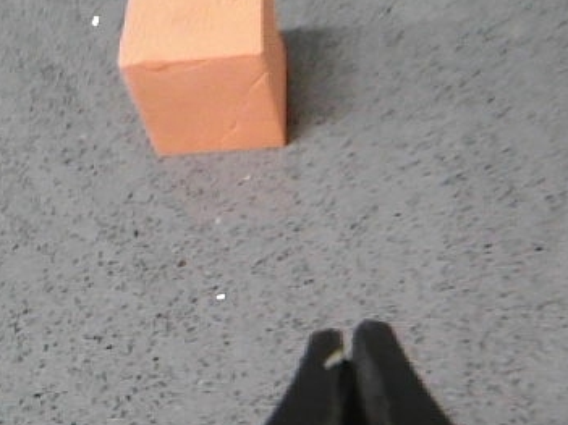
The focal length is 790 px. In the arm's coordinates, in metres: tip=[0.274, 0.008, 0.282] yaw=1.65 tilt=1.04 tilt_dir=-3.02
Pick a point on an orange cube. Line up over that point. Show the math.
Orange cube: at (199, 47)
Going straight down, the gripper lands: below the picture
Offset right in the picture ≈ -0.073 m
Offset up in the picture ≈ 0.194 m
Picture right, in the arm's axes = (cos(yaw), sin(yaw)) = (cos(1.65), sin(1.65)) = (-0.079, 0.997)
Picture up, in the arm's axes = (-sin(yaw), cos(yaw)) = (-0.997, -0.079)
Move = offset right * picture right + offset up * picture up = -0.073 * (-0.079, 0.997) + 0.194 * (-0.997, -0.079) = (-0.188, -0.088) m
Target = tip + move = (0.274, 0.008) + (-0.188, -0.088) = (0.086, -0.080) m
Distance to move = sqrt((-0.188)^2 + (-0.088)^2) = 0.208 m
Lined up to begin with (within 0.02 m)? 0.208 >= 0.02, so no
